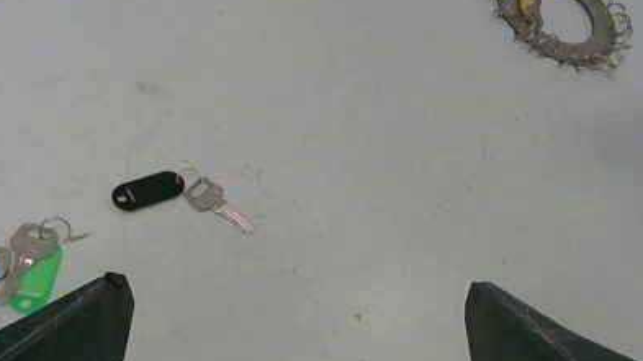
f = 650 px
Query: Is the green-tagged key at pixel (26, 294) to the left or right of the black-tagged key at pixel (164, 187) in the image?
Options: right | left
Result: left
Query: Which direction in the image, down or up, should the black-tagged key at pixel (164, 187) be moved toward the green-tagged key at pixel (26, 294)?
Options: down | up
Result: down
